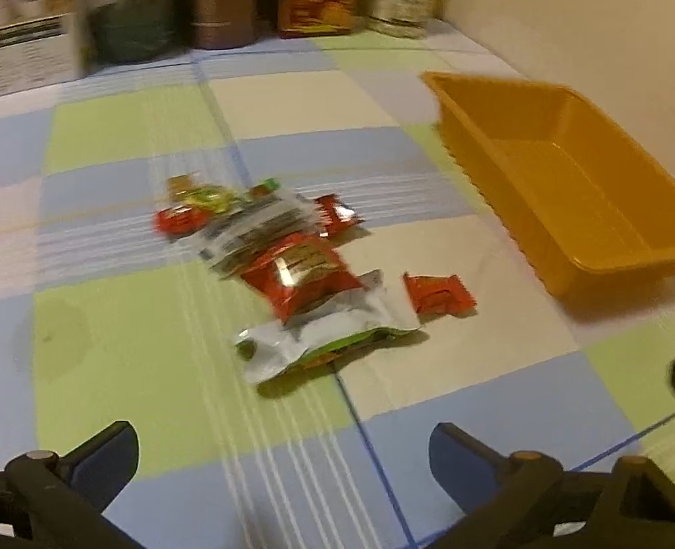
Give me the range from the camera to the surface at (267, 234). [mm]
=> 332 millimeters
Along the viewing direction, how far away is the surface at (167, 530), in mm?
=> 205 millimeters
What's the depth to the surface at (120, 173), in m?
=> 0.391 meters
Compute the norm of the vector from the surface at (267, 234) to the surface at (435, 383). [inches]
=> 5.8 inches
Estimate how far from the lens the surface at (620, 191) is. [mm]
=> 438 millimeters
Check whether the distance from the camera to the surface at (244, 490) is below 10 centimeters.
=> No
